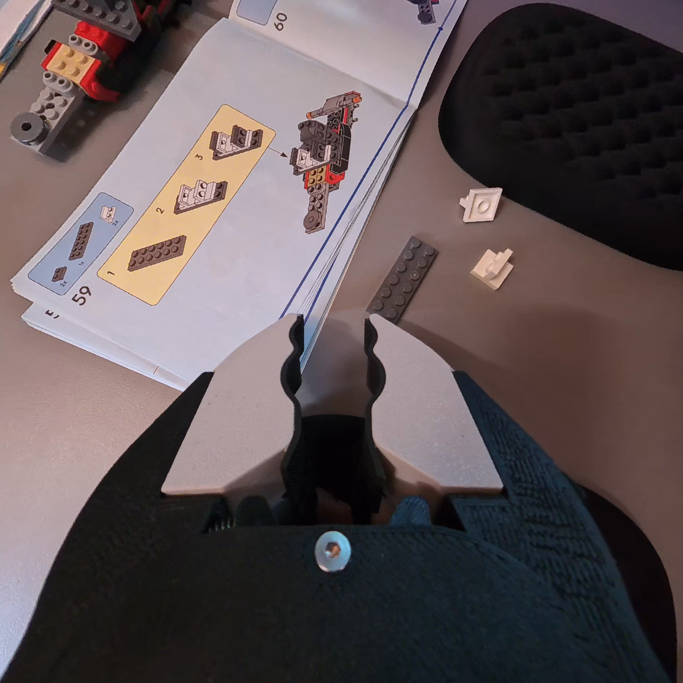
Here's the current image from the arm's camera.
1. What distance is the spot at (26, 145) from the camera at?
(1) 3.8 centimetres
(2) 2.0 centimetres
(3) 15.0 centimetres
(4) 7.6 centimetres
(3)
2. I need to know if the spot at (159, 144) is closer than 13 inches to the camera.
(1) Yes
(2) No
(1)
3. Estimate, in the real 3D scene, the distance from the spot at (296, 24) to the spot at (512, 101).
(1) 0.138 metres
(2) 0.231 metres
(1)
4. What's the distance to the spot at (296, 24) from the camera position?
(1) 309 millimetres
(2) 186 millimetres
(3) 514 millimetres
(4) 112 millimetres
(2)
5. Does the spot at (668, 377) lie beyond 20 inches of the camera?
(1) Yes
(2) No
(2)
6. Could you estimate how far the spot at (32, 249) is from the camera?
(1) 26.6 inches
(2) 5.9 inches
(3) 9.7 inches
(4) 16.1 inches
(2)
